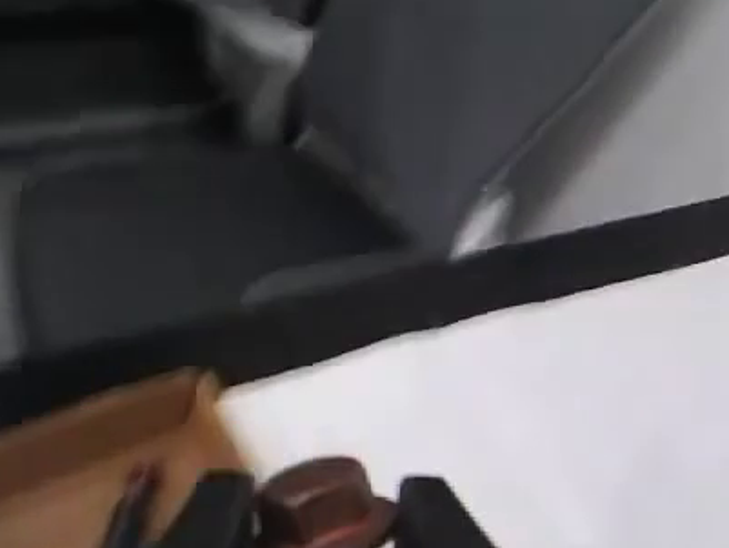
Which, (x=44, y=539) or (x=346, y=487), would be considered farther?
(x=44, y=539)

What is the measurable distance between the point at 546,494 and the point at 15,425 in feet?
1.04

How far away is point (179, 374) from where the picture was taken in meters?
0.51

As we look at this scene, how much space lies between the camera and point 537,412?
1.941ft

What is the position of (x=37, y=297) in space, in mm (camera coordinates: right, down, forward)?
(-372, 27, 1003)

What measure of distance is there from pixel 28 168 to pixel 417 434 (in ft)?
4.81

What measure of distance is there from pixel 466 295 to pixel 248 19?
2.307ft

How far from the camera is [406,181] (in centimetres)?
104.4

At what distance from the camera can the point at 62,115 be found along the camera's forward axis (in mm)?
1940

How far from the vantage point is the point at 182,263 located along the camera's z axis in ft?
3.50

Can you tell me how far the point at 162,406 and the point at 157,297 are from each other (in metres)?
0.54

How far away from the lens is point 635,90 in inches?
37.25

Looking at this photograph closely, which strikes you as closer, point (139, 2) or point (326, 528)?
point (326, 528)

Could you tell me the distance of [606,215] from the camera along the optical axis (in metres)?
1.02

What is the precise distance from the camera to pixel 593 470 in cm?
56.5

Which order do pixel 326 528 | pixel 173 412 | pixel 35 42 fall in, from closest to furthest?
1. pixel 326 528
2. pixel 173 412
3. pixel 35 42

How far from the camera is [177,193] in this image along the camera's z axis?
1.16 meters

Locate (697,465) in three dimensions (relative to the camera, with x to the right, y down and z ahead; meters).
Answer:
(0.211, 0.122, 0.585)

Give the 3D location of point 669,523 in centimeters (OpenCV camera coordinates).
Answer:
(18.2, 14.9, 54.8)

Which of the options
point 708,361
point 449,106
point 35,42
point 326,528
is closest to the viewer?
point 326,528

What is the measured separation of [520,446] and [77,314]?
594mm

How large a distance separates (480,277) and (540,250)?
0.221 feet

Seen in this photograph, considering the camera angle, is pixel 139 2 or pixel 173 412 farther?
pixel 139 2
